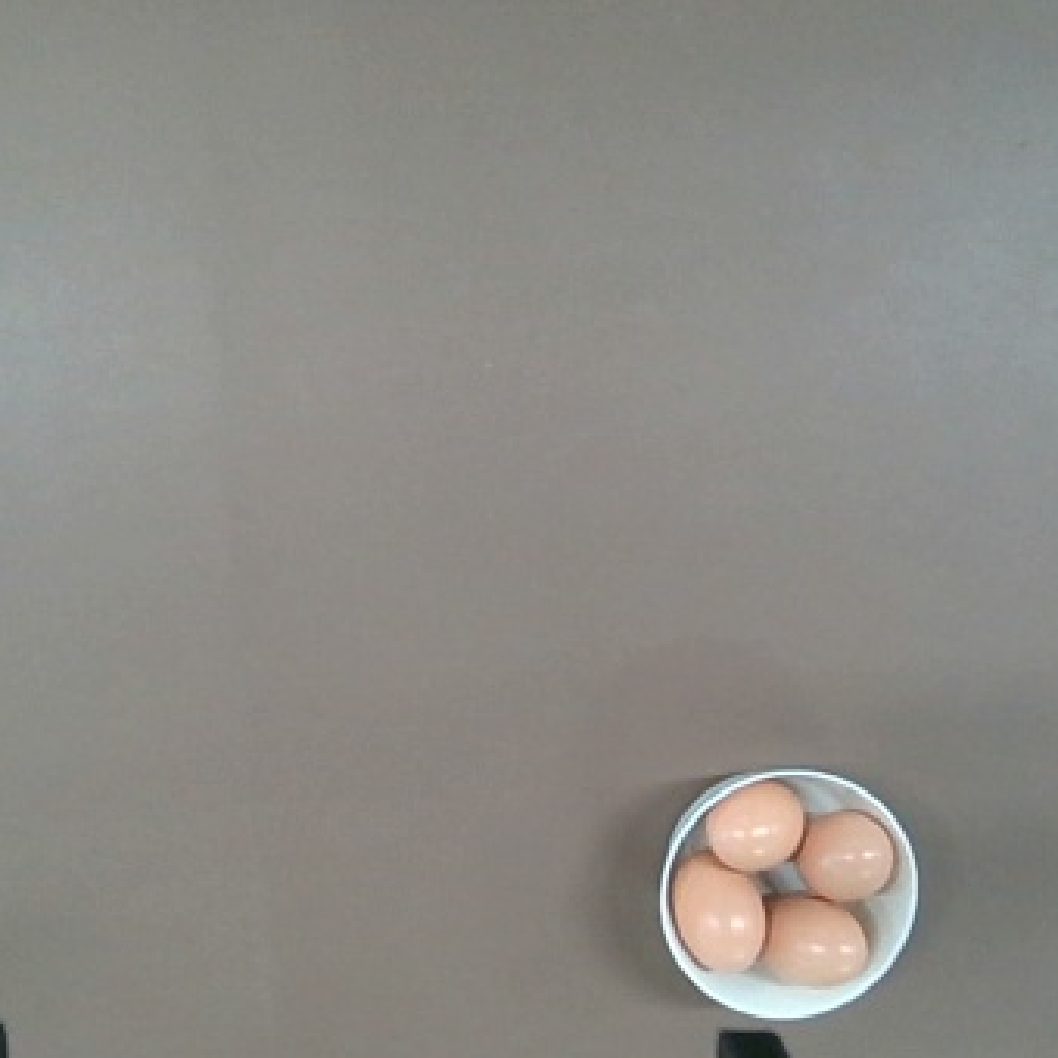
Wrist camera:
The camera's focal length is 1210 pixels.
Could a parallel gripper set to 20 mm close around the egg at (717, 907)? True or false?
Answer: false
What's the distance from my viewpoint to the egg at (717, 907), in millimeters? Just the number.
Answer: 546
